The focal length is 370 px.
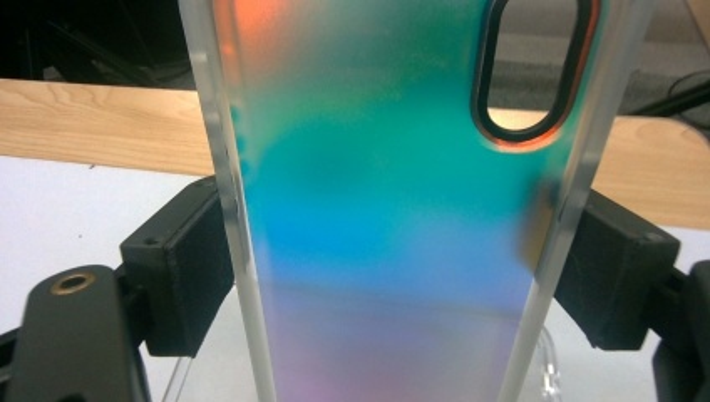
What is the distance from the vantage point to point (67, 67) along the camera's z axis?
1210 mm

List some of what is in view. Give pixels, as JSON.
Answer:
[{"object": "iridescent phone case", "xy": [394, 208]}]

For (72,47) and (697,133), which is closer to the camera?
(697,133)

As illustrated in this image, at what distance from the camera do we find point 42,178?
24.7cm

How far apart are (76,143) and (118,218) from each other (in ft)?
0.403

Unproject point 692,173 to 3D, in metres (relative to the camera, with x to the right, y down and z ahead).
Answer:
(0.217, -0.017, 0.232)

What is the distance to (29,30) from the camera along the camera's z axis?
3.686 ft

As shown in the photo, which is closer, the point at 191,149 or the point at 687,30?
the point at 191,149

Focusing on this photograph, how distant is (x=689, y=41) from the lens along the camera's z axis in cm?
163.8

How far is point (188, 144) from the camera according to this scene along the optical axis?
10.97 inches

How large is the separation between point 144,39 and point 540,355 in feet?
4.817

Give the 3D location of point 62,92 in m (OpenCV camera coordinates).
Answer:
(-0.270, -0.100, 0.335)

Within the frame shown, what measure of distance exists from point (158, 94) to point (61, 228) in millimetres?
148

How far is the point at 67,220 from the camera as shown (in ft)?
0.739

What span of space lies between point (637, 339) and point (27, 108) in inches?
17.64

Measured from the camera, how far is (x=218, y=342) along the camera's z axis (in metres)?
0.174

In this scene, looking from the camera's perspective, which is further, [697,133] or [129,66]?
[129,66]

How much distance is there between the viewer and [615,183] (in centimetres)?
23.3
